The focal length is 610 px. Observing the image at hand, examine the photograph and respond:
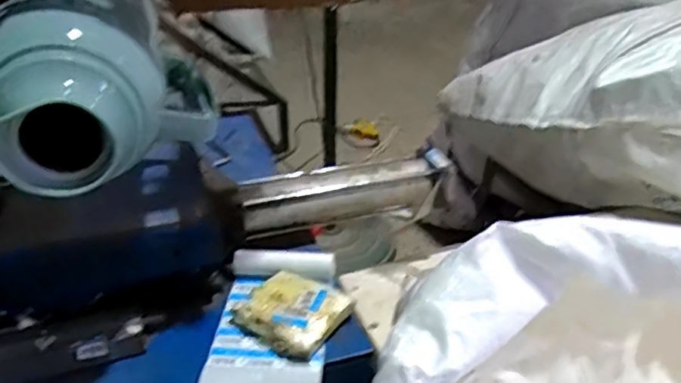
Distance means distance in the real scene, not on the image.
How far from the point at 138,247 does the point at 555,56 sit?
2.703 ft

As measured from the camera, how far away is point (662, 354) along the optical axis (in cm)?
53.2

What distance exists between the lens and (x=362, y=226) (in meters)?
1.82

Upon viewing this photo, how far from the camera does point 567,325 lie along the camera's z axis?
510 mm

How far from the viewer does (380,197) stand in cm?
75.1

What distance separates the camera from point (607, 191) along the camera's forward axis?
954mm

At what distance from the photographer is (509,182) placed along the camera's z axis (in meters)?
1.37

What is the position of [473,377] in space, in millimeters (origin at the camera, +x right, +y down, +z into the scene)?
(110, 154, 503)

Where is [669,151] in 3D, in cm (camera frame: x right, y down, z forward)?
(46.2, -5.7, 85.1)

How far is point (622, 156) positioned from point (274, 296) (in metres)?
0.58

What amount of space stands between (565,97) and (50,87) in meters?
0.85

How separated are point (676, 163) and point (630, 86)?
0.13 meters

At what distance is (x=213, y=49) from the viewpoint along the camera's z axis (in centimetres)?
282.9

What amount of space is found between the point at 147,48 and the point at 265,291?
0.902ft

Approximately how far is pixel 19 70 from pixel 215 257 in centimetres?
30.6

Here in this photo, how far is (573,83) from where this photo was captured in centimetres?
103.3

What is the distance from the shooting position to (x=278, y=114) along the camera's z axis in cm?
237.5

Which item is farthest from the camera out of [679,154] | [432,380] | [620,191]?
[620,191]

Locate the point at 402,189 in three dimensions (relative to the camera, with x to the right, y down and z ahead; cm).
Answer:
(7.8, -0.2, 75.7)

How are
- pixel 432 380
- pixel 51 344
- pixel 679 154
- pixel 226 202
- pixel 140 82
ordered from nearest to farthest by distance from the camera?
pixel 432 380
pixel 140 82
pixel 51 344
pixel 226 202
pixel 679 154

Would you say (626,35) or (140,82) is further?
(626,35)

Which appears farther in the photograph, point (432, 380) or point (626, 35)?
point (626, 35)

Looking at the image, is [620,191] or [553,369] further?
[620,191]
